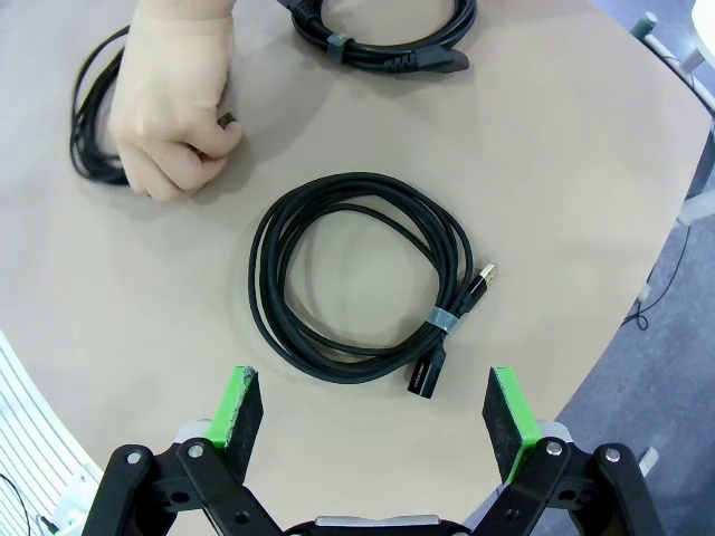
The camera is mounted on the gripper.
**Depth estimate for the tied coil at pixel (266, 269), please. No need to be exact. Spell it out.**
Twenty-four centimetres.

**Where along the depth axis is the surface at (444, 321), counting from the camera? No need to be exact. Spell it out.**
Twenty-three centimetres.

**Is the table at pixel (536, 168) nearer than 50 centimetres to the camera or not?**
Yes.

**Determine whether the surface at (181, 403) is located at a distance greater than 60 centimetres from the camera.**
No.

